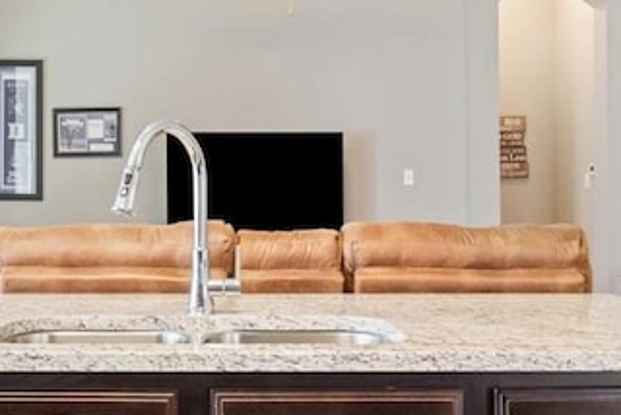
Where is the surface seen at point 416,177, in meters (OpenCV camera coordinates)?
(0.73, -0.21, 5.68)

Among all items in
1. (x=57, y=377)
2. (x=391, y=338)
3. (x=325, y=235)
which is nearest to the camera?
(x=57, y=377)

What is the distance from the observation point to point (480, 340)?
1.20m

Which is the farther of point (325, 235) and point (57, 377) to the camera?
point (325, 235)

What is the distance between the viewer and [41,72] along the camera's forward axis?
17.3 feet

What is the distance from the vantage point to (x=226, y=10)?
18.0ft

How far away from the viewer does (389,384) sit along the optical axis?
3.65 ft

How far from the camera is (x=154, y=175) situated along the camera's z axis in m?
5.36

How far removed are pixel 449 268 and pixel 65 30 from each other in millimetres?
3664

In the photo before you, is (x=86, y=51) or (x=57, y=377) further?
(x=86, y=51)

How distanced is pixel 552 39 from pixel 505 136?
905 mm

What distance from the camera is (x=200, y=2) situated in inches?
214

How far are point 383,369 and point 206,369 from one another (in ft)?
0.81

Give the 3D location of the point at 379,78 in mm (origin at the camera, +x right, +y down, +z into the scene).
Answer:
(469, -913, 5624)

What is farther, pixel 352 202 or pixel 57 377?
pixel 352 202

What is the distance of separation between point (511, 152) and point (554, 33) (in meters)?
1.05

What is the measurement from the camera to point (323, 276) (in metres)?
2.72

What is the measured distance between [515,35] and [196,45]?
9.62ft

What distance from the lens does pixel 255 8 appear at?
550 cm

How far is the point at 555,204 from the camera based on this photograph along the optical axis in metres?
6.84

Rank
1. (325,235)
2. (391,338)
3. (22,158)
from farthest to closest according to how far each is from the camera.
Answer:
(22,158), (325,235), (391,338)

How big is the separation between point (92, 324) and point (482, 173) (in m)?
4.48

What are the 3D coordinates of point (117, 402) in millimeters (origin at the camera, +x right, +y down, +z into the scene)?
(-271, 275, 1058)
